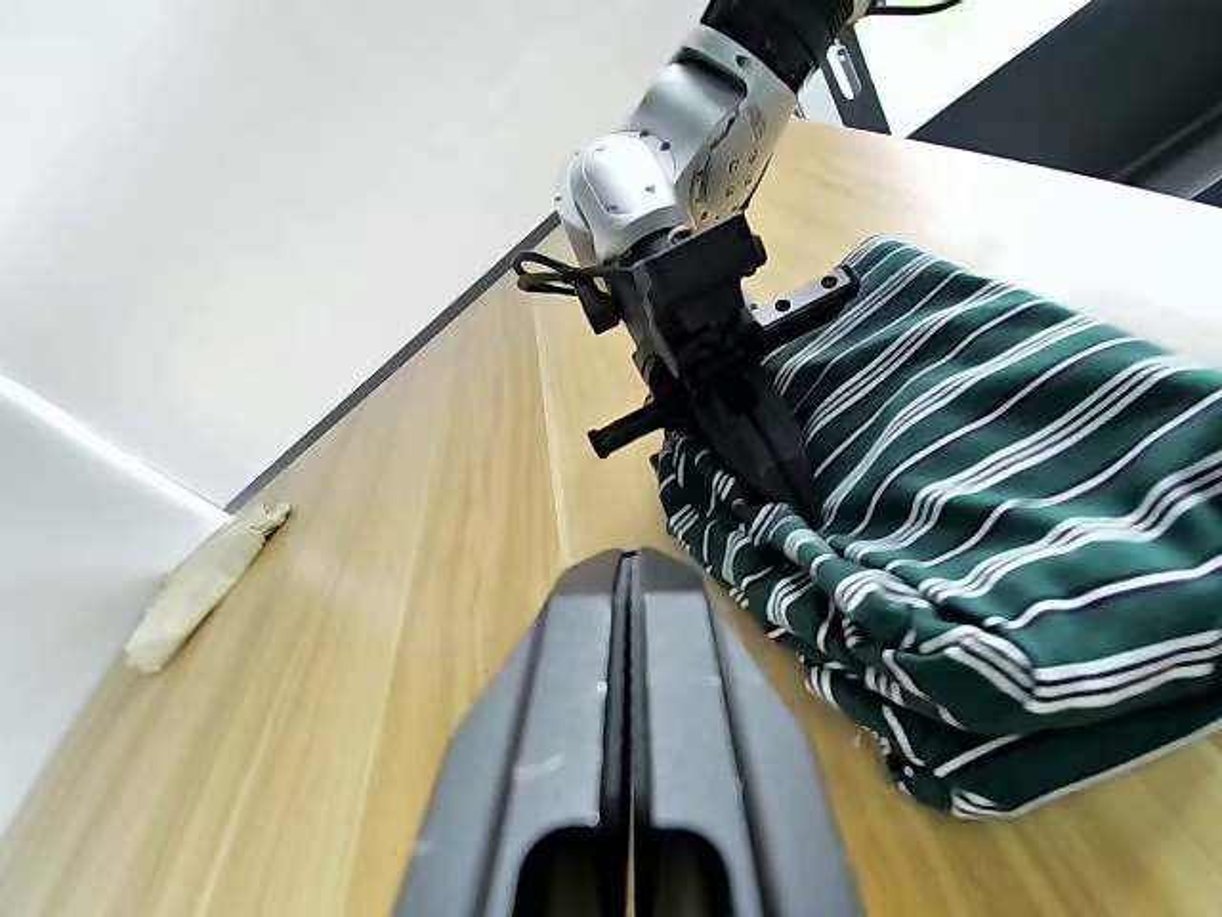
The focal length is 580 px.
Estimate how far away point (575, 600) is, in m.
0.08
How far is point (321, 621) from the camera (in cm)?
44.8
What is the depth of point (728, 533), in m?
0.24
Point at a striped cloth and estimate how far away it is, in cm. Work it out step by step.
Location: (999, 593)
Edge pixels: (812, 691), (1180, 360)
Apparent span = √((1180 - 812)² + (691 - 360)²) = 495 px
True span ≈ 14.6 cm
Distance = focal length · true span / apparent span = 580 · 14.6 / 495 = 17.1 cm
